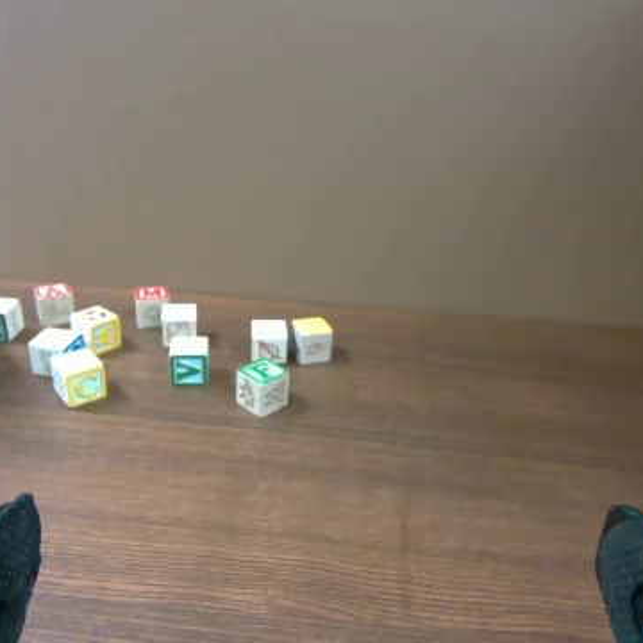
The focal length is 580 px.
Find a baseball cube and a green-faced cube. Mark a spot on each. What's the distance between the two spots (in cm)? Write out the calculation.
Baseball cube: at (93, 320), depth ≈ 49.4 cm
Green-faced cube: at (188, 347), depth ≈ 47.0 cm
Difference in the image plane ≈ 8.9 cm
Depth difference = 49.4 − 47.0 = 2.4 cm
Straight-line distance = √(difference in the image plane² + depth difference²) = √(8.9² + 2.4²) = 9.2 cm
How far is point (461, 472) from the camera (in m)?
0.40
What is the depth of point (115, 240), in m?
0.62
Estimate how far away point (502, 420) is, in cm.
45.9
